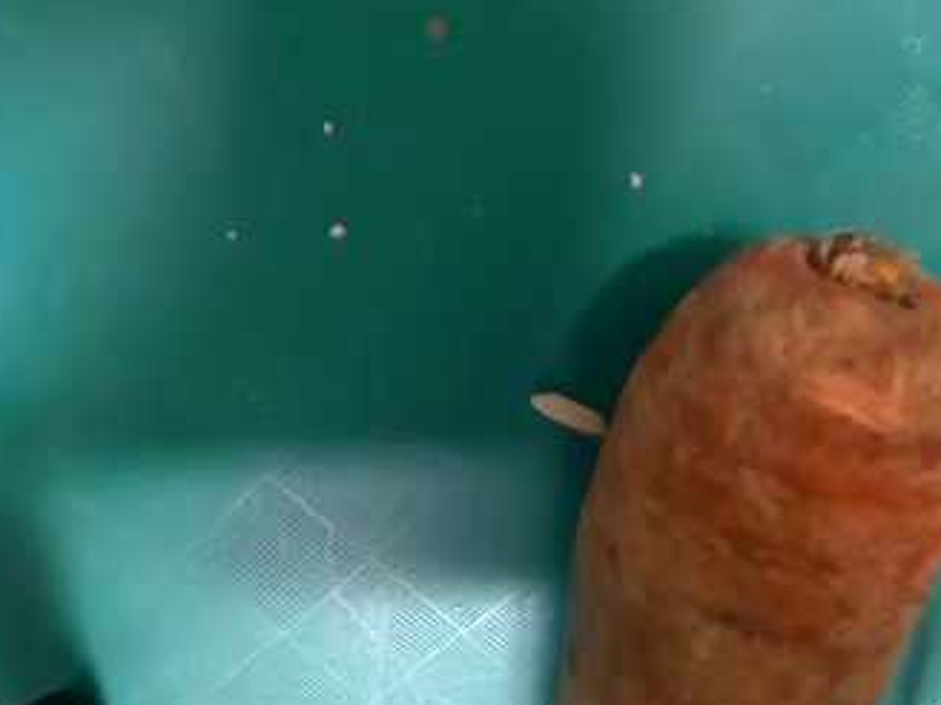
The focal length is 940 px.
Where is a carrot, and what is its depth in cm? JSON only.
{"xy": [790, 465], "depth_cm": 5.6}
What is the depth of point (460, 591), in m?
0.090
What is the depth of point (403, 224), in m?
0.075
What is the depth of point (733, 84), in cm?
7.2
